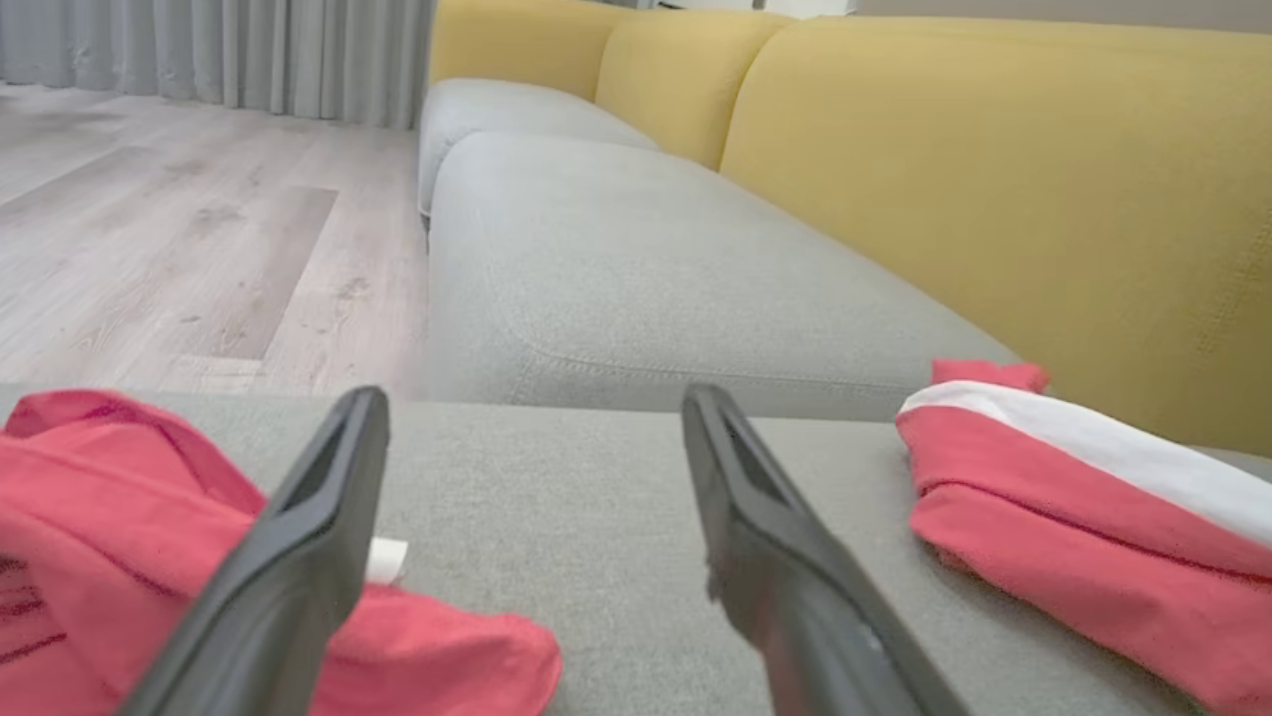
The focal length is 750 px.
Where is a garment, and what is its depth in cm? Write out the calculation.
Position in the image: (1217, 578)
Edge pixels: (1145, 667), (1240, 471)
Apparent span = √((1240 - 1145)² + (667 - 471)²) = 218 px
Real span ≈ 7.6 cm
Depth = focal length · real span / apparent span = 750 · 7.6 / 218 = 26.1 cm
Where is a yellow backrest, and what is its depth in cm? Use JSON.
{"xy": [1196, 204], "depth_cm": 63.3}
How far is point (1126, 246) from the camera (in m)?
0.69
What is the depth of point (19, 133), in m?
2.34
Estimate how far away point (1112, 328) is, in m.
0.70
